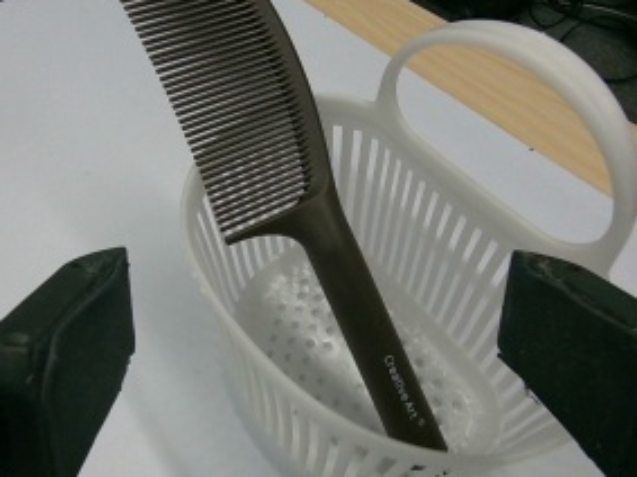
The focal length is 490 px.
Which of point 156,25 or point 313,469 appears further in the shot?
point 313,469

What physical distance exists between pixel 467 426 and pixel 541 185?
0.511 feet

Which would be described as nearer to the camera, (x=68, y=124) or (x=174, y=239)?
(x=174, y=239)

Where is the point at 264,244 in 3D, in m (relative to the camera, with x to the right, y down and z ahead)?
(-0.026, 0.003, 0.229)

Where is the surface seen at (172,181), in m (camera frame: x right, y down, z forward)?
(-0.089, -0.035, 0.291)

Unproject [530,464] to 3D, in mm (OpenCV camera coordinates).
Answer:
(83, 90, 200)

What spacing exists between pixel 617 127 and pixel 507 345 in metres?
0.062

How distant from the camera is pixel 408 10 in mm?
433

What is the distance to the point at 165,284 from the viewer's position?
0.808ft

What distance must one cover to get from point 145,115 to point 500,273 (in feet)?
0.842

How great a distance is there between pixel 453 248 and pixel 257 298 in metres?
0.092

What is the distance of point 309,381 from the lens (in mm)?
213

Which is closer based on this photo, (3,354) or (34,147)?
(3,354)

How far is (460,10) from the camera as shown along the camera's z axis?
1.576m

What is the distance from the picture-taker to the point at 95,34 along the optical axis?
1.266ft

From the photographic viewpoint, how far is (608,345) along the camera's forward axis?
0.240 feet

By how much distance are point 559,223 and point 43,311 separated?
0.891ft

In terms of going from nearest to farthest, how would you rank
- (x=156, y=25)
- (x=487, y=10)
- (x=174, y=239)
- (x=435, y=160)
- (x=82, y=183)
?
(x=156, y=25) → (x=435, y=160) → (x=174, y=239) → (x=82, y=183) → (x=487, y=10)

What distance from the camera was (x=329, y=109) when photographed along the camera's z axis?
0.190 metres

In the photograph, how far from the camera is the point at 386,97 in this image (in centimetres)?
18.0

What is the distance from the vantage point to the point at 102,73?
1.164 ft

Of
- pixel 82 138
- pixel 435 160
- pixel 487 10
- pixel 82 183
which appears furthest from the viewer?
pixel 487 10
